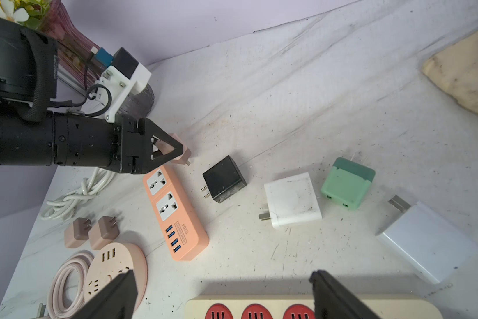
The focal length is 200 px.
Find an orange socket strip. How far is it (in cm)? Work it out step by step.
Position in the image: (175, 212)
Edge pixels: (158, 221), (192, 205)
Size in the image = sqrt((192 - 158)^2 + (221 - 205)^2) = 38 px
Real size ≈ 5.9 cm
Depth = focal length * real size / size in the image = 200 * 5.9 / 38 = 31.1 cm
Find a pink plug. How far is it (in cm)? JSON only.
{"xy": [185, 157], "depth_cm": 35.7}
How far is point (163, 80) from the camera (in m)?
0.49
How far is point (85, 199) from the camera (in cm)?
41.6
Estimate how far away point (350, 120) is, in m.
0.27
